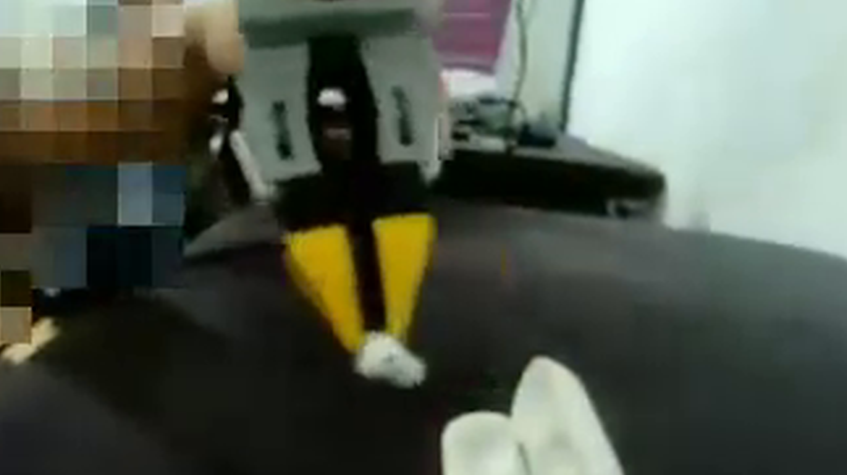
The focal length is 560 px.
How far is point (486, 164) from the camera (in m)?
1.20
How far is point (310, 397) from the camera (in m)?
0.20
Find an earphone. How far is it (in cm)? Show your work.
Position in the image: (386, 358)
Endpoints: (360, 347), (424, 378)
Span in the image = √((424 − 360)² + (378 − 347)²) = 71 px
Physical span ≈ 2.6 cm
Depth = focal length × physical span / span in the image = 560 × 2.6 / 71 = 20.5 cm
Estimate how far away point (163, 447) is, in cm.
15.5
